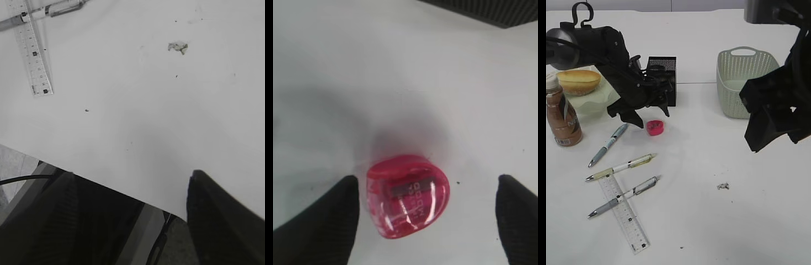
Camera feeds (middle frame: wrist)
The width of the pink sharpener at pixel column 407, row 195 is 4.1 cm.
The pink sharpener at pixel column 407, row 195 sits 13.2 cm from the camera.
